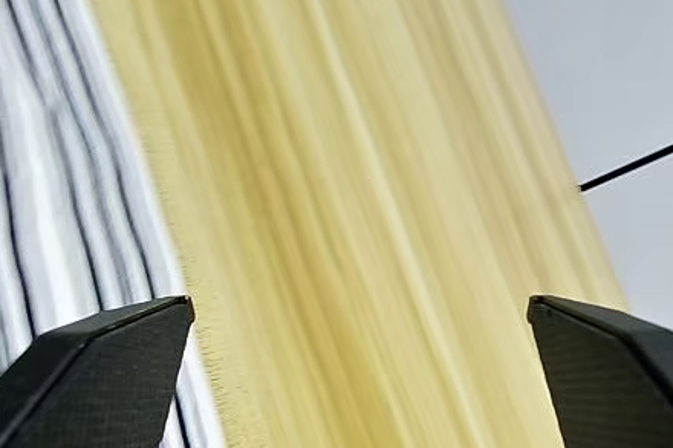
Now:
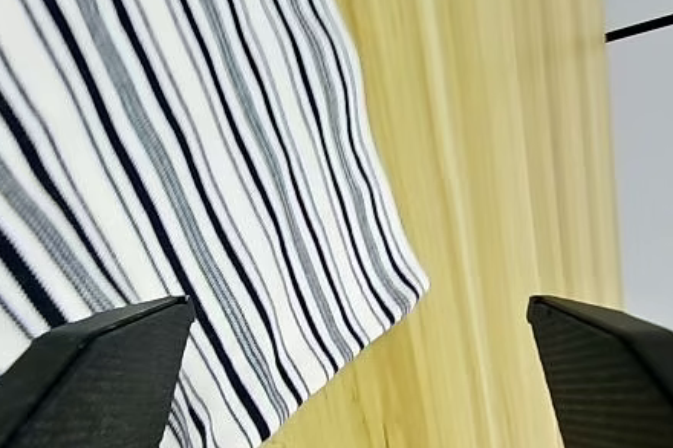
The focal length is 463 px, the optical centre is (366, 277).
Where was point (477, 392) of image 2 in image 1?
out of view
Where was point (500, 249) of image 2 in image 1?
[514, 409]
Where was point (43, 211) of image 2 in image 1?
out of view
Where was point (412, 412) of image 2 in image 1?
out of view
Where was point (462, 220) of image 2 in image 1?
[467, 391]
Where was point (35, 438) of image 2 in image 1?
on the gripper
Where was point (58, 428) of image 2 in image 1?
on the gripper
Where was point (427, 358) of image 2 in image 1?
out of view
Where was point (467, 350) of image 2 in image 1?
out of view
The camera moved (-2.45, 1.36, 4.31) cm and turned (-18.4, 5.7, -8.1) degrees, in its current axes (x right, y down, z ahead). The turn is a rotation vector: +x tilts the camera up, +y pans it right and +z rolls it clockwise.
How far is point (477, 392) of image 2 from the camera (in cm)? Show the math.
In image 1: out of view, so can't triangulate
Depth by eye ≈ 27.2 cm
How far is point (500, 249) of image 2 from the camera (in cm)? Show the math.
In image 1: (514, 409)
Lens distortion: small
Corrected for the turn = (514, 409) rotated by (18.4, -5.7, 8.1) degrees = (451, 271)
Shift in x = 451 − 500 = -49 px
Pixels from centre = 451 − 366 = 85 px
Depth = (focal length × move right − pixels from centre × move ahead) / shift = (463 × (-2.45) − 85 × 4.31) / (-49) = (-1134.35 − 366.35) / (-49) = -1500.7 / (-49) = 30.6 cm
